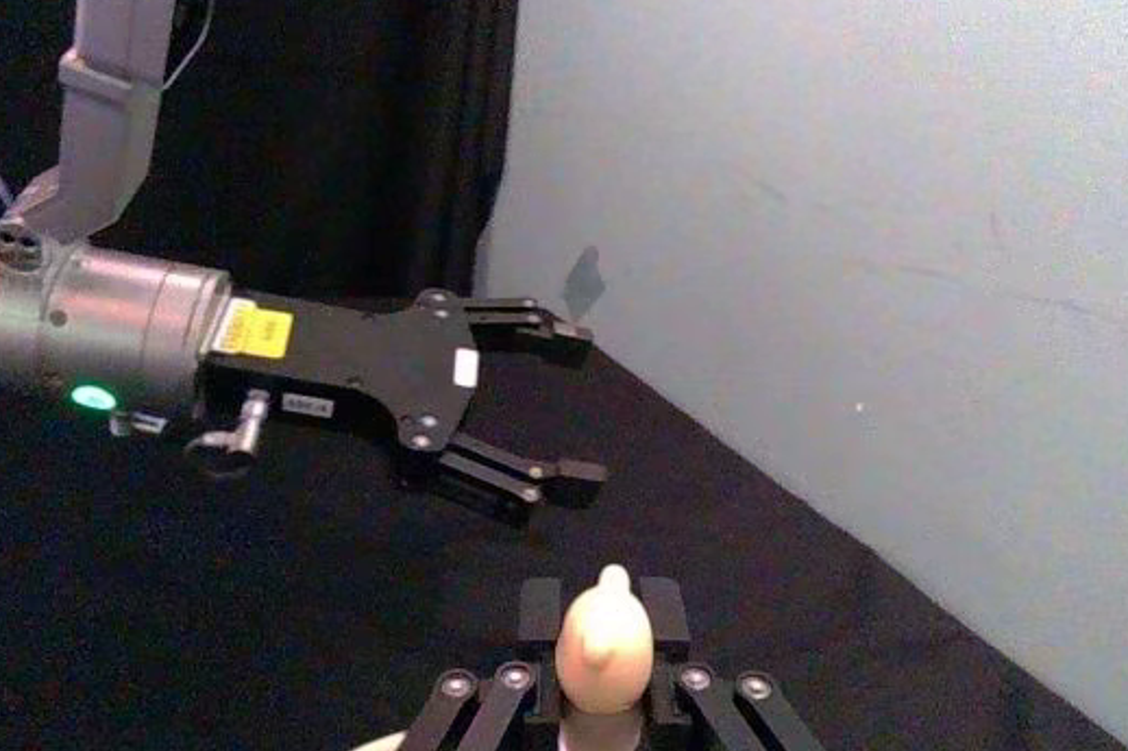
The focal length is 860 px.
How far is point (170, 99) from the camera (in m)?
0.808
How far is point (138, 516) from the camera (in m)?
0.427
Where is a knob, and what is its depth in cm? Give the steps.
Position in the image: (606, 643)
Opposite edges: (558, 639), (652, 639)
Size in the image = 652 − 558 = 94 px
Actual size ≈ 1.5 cm
Depth = focal length × actual size / size in the image = 860 × 1.5 / 94 = 13.7 cm
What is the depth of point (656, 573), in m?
0.457
